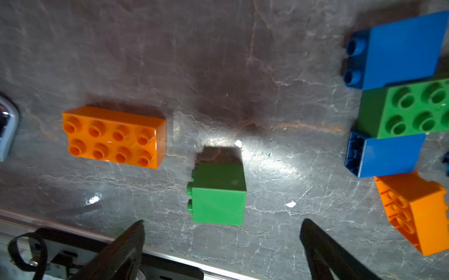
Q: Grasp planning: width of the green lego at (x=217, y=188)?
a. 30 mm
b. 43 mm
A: b
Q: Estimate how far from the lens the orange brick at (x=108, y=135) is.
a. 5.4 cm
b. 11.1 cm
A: b
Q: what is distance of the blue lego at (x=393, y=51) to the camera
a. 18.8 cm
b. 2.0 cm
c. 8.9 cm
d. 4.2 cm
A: c
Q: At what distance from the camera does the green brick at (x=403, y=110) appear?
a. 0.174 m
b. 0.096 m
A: b
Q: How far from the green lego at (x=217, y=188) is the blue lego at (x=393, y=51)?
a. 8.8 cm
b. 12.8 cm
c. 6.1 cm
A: b
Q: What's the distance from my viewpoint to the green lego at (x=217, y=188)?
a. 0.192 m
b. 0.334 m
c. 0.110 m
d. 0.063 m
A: c
